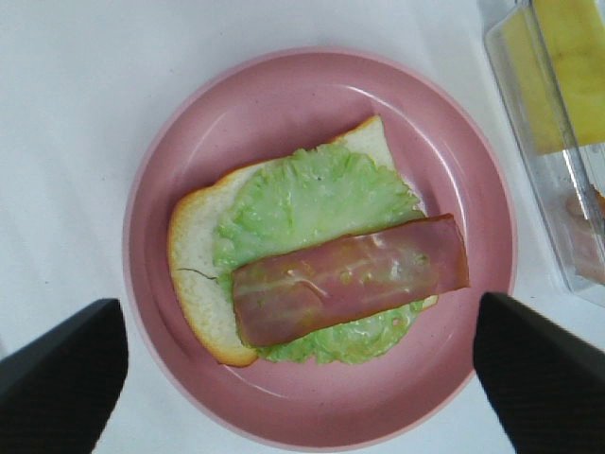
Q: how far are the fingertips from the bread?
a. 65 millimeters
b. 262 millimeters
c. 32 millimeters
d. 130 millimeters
d
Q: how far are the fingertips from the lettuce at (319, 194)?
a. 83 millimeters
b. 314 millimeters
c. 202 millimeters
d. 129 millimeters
d
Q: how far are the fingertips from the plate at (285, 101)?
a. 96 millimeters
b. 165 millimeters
b
